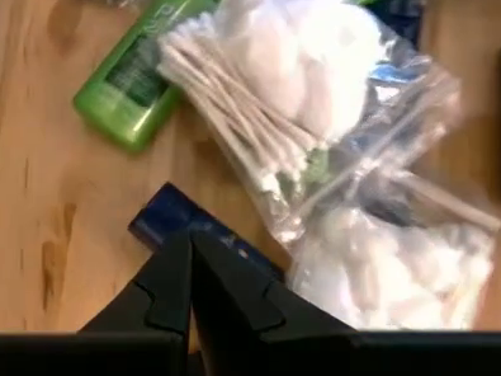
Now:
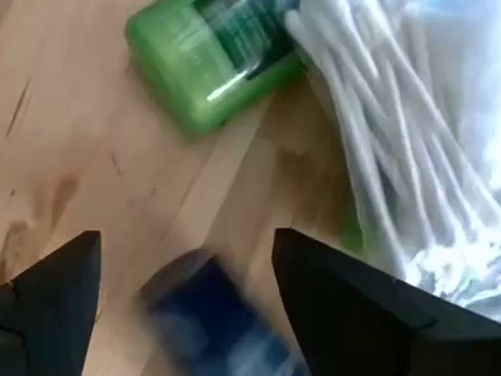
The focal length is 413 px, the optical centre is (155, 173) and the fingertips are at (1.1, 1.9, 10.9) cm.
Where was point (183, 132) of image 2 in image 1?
[127, 154]
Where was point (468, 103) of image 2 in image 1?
[261, 81]
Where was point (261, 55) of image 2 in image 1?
[154, 93]
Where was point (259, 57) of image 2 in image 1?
[154, 95]
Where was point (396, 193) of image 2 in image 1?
[247, 142]
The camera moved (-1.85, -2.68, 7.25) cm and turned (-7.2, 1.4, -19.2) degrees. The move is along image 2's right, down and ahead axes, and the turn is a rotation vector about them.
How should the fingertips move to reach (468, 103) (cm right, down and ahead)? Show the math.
Same point in image 1: (261, 81)
Lens distortion: small
With the camera's turn undone = (261, 81) rotated by (7.2, -1.4, 19.2) degrees = (287, 67)
Parallax in x = 287 - 468 = -181 px
Pixels from centre = 287 - 155 = 132 px
Depth = (focal length × move right - pixels from centre × move ahead) / parallax = (413 × (-1.85) - 132 × 7.25) / (-181) = (-764.05 - 957) / (-181) = -1721.05 / (-181) = 9.5 cm
Right of the camera = (x - centre x) × depth / focal length = (468 - 155) × 9.5 / 413 = 7.2 cm
Down from the camera = (y - centre y) × depth / focal length = (103 - 173) × 9.5 / 413 = -1.6 cm
From the fingertips = (right, down, depth) - fingertips = (7.2, -1.6, 9.5) - (1.1, 1.9, 10.9) = (6.1, -3.5, -1.4) cm
Between the fingers? no
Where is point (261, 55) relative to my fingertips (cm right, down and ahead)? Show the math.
Same point in image 1: (154, 93)
Lens distortion: small
With the camera's turn undone = (154, 93) rotated by (7.2, -1.4, 19.2) degrees = (180, 41)
Parallax in x = 180 - 261 = -81 px
Pixels from centre = 180 - 155 = 25 px
Depth = (focal length × move right - pixels from centre × move ahead) / parallax = (413 × (-1.85) - 25 × 7.25) / (-81) = (-764.05 - 181.25) / (-81) = -945.3 / (-81) = 11.7 cm
Right of the camera = (x - centre x) × depth / focal length = (261 - 155) × 11.7 / 413 = 3.0 cm
Down from the camera = (y - centre y) × depth / focal length = (55 - 173) × 11.7 / 413 = -3.3 cm
From the fingertips = (right, down, depth) - fingertips = (3.0, -3.3, 11.7) - (1.1, 1.9, 10.9) = (1.9, -5.2, 0.8) cm
Between the fingers? no
